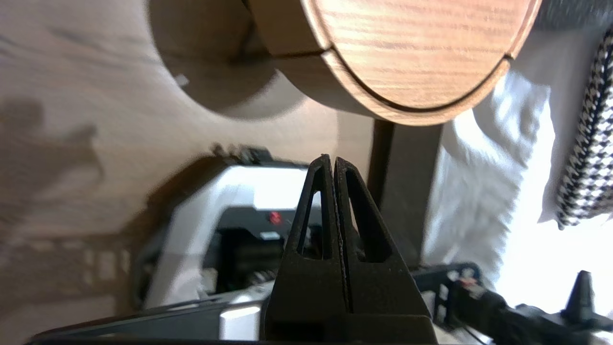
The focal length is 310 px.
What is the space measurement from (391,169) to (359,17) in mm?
759

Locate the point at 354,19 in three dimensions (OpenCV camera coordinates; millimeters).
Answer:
(54, -182, 360)

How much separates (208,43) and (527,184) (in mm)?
864

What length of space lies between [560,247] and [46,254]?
1.239 m

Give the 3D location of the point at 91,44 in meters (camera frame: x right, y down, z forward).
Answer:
(-0.526, -0.319, 0.744)

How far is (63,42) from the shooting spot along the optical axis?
2.366 ft

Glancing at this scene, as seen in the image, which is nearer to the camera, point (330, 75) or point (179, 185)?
point (330, 75)

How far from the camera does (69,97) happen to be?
75.4 cm

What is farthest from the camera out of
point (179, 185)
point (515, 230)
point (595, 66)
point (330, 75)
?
point (179, 185)

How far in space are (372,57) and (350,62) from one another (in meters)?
0.033

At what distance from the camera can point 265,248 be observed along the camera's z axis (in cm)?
86.5

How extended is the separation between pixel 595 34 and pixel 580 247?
0.395m

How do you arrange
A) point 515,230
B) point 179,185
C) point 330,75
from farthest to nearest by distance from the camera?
point 179,185, point 515,230, point 330,75

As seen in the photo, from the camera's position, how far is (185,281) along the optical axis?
72.5 cm

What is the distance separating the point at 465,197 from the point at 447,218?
0.279 ft

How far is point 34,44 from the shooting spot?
700 mm

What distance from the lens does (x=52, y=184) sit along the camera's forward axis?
787mm

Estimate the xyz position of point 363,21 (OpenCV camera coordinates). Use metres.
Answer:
(0.065, -0.183, 0.366)

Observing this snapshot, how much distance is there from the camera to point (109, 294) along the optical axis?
923 mm

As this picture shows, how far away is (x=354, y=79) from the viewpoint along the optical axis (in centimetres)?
37.7

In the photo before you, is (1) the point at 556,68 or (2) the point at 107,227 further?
(2) the point at 107,227

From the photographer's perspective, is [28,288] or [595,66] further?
[28,288]

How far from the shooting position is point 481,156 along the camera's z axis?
73.9 centimetres
